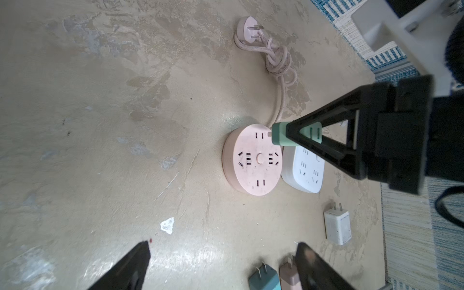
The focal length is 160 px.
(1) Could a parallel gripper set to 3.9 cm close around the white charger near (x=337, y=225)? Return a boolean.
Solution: false
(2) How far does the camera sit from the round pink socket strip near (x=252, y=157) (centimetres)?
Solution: 23.6 cm
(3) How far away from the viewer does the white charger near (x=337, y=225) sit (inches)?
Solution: 13.6 in
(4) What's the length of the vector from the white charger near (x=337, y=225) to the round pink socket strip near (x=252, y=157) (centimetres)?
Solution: 27.1 cm
